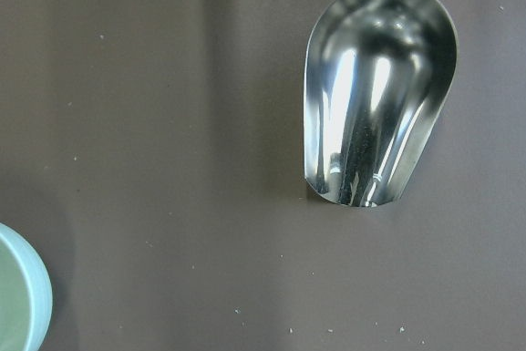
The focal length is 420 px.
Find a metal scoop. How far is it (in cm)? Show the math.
Position in the image: (381, 56)
Opposite edges: (304, 96), (446, 96)
Apparent span = 446 - 304 = 142 px
True span ≈ 9.4 cm
Depth = focal length * true span / apparent span = 420 * 9.4 / 142 = 27.8 cm
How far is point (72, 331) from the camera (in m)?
0.32
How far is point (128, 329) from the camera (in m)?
0.32
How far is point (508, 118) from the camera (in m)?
0.31
